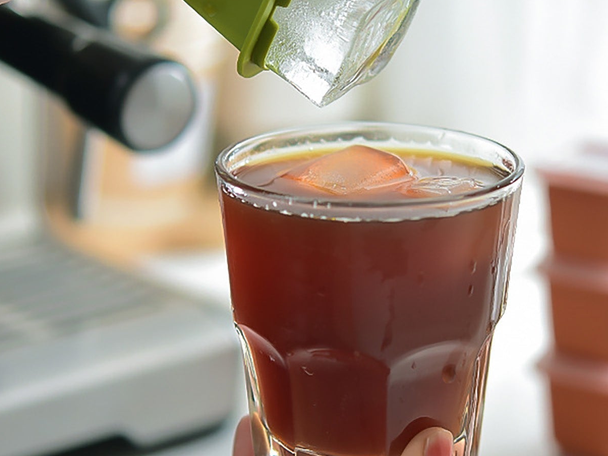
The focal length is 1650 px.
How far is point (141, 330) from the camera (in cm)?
68.6
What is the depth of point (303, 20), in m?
0.448
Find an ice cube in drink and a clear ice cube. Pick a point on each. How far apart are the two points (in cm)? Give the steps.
Ice cube in drink: pixel (351, 171), depth ≈ 45.5 cm
Clear ice cube: pixel (345, 19), depth ≈ 44.0 cm
Difference in the image plane ≈ 4.1 cm
Depth difference = 45.5 − 44.0 = 1.5 cm
Distance = √(difference in the image plane² + depth difference²) = √(4.1² + 1.5²) = 4.4 cm
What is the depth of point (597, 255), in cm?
67.0
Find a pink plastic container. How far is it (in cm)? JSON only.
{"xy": [605, 201], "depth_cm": 65.4}
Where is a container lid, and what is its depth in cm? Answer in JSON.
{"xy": [607, 167], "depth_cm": 67.8}
